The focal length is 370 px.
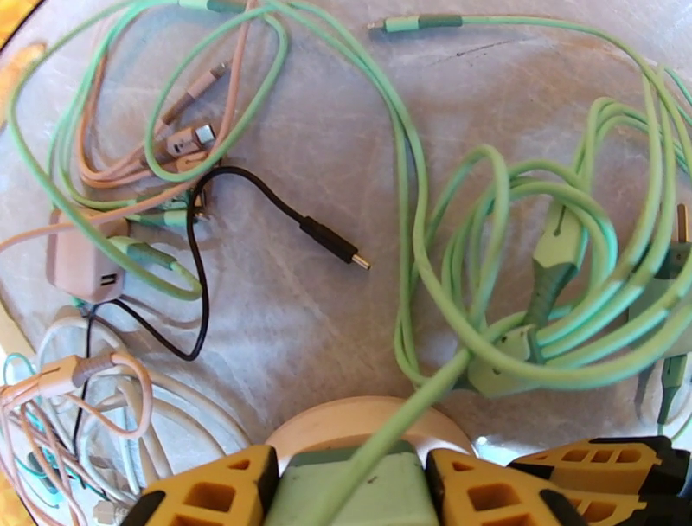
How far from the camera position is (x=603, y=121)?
3.92 inches

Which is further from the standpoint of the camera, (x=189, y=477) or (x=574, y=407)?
(x=574, y=407)

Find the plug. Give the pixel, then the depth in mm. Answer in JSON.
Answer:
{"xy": [347, 500], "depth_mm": 72}

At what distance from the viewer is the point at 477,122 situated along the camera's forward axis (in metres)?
0.122

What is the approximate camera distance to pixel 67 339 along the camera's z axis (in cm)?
17.2

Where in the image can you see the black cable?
(329,241)

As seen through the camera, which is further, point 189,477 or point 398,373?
point 398,373

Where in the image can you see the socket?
[371,423]

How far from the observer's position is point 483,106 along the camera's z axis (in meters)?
0.121

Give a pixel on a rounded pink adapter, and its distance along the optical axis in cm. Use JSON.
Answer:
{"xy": [82, 264], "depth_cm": 13.2}

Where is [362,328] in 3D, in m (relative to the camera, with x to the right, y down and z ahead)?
(0.006, 0.020, 0.139)

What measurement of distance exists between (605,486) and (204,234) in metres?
0.181

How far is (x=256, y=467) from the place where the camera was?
76 millimetres

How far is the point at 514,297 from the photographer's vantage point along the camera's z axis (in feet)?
0.419

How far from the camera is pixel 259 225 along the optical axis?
14.1 centimetres

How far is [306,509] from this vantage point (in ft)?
0.230

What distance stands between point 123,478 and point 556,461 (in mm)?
254

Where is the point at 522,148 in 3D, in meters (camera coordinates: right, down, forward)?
(0.066, -0.049, 0.120)

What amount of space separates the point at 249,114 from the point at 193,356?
0.335 ft

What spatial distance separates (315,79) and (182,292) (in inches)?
4.07
